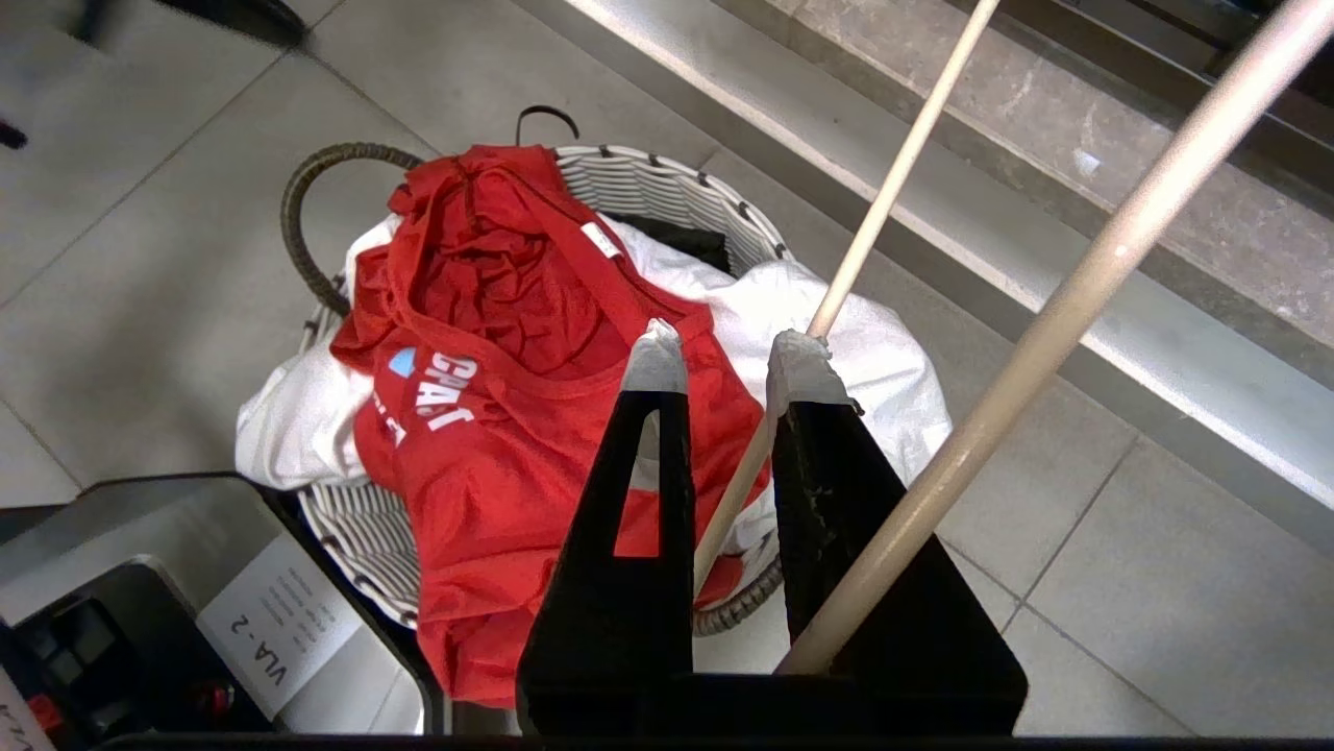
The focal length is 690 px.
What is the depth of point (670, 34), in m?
0.774
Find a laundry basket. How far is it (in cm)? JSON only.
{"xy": [627, 180], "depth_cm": 51.4}
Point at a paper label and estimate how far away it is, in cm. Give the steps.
Position in the image: (279, 619)
Endpoints: (231, 669), (324, 576)
Apparent span = √((324 − 231)² + (669 − 576)²) = 132 px
Physical span ≈ 9.5 cm
Distance = focal length × physical span ÷ apparent span = 690 × 9.5 ÷ 132 = 49.7 cm
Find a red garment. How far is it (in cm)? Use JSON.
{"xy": [493, 326], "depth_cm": 41.8}
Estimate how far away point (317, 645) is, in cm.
50.4
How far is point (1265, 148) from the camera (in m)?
0.483
